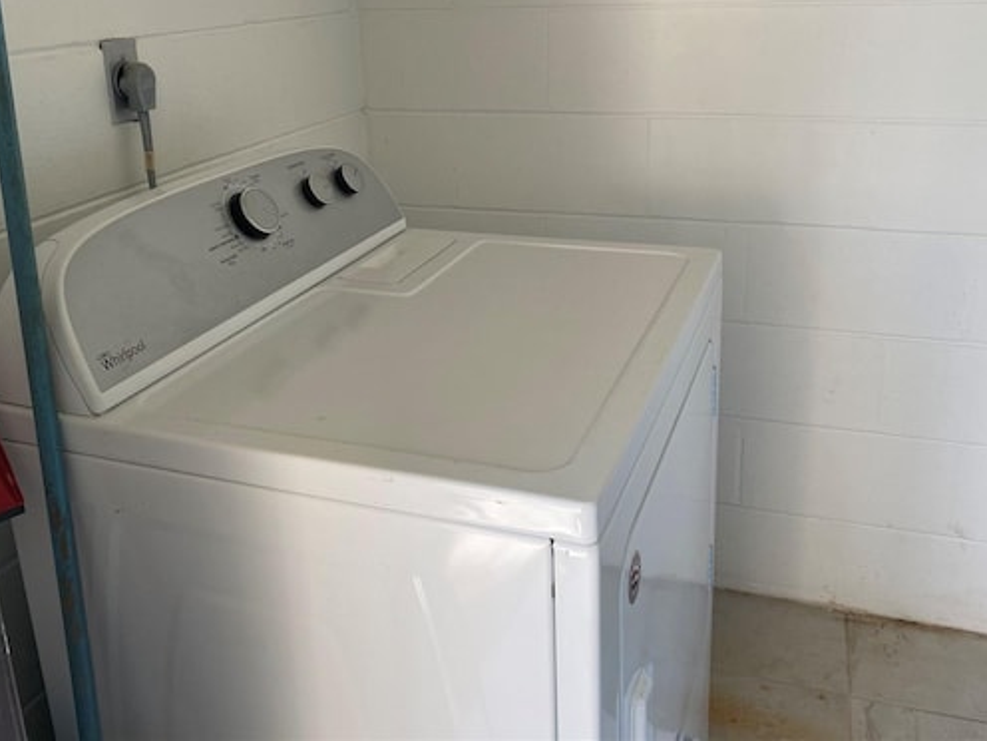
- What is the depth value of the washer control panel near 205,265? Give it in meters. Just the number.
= 1.92
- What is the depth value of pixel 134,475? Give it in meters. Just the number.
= 1.70
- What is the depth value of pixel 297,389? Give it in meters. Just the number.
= 1.77
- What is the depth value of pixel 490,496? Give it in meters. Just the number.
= 1.54
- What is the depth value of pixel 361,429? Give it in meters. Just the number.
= 1.67
